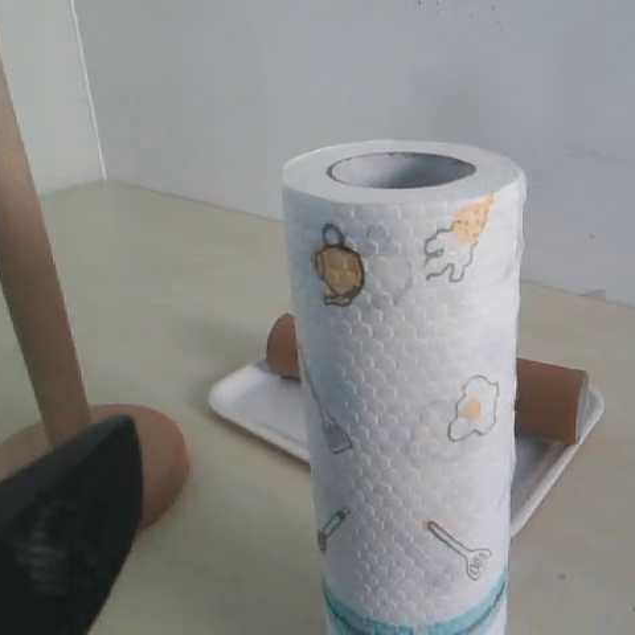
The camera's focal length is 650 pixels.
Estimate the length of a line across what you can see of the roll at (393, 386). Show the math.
Actual size ≈ 7.4 cm
Edges: (303, 386), (514, 388)
Apparent size = √((514 − 303)² + (388 − 386)²) = 211 px
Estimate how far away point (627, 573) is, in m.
0.360
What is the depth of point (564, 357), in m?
0.571
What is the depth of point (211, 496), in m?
0.413
